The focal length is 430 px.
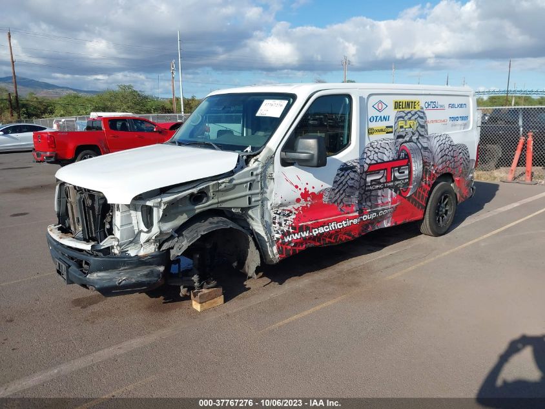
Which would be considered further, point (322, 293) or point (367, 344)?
point (322, 293)

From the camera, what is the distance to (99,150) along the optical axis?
1423 cm

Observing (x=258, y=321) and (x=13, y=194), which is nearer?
(x=258, y=321)

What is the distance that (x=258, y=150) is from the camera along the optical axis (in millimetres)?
4270

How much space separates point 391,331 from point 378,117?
2.62 meters

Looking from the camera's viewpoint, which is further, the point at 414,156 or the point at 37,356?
the point at 414,156

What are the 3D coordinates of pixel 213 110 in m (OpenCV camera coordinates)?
(-0.71, -1.12, 5.17)

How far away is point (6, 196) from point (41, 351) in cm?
842

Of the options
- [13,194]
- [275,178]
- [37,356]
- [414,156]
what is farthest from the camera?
[13,194]

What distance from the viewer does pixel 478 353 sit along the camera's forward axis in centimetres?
360

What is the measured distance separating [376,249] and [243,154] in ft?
9.66

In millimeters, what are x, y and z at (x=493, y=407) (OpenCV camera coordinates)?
(1519, 1392, 2964)

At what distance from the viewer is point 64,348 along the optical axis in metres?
3.68

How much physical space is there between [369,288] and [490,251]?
94.7 inches

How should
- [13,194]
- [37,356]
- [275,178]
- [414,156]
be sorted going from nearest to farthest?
1. [37,356]
2. [275,178]
3. [414,156]
4. [13,194]

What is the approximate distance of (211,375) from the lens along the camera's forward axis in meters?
3.31

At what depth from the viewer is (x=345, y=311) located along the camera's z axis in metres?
4.32

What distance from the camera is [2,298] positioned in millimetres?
4666

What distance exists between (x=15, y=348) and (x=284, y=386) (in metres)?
2.34

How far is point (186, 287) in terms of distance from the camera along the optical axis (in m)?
4.33

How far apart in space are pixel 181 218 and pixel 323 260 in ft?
8.48

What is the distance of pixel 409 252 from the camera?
6077 mm

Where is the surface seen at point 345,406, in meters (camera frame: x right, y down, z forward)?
(0.50, 1.39, 2.97)
